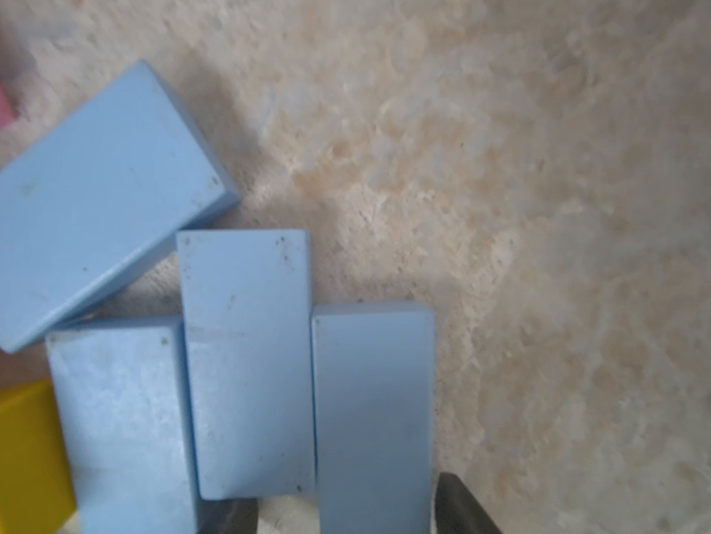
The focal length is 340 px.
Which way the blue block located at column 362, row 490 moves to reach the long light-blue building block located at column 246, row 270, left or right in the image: left.
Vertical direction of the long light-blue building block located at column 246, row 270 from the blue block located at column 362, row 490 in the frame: up
